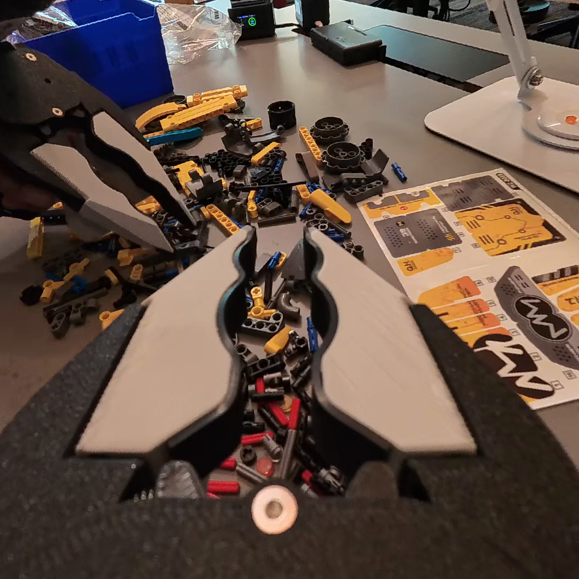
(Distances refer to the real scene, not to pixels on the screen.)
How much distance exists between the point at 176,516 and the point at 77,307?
0.247 metres

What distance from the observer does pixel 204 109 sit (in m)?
0.422

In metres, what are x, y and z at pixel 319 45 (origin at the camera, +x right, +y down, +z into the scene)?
(0.046, -0.375, 0.561)

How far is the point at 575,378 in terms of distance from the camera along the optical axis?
19.8 cm

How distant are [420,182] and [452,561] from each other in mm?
311

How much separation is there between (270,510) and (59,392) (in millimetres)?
47

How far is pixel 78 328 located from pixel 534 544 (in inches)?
10.56

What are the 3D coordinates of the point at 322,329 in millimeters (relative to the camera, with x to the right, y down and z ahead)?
(10, 11, 114)

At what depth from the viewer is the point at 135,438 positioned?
2.61 inches

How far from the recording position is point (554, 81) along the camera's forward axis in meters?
0.401

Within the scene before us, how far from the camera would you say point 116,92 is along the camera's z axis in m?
0.484

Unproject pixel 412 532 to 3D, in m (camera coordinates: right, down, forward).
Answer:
(0.016, 0.031, 0.052)

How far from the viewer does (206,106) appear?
1.388 ft

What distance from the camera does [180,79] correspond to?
55.6 centimetres

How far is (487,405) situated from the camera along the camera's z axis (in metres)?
0.073

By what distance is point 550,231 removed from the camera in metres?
0.266
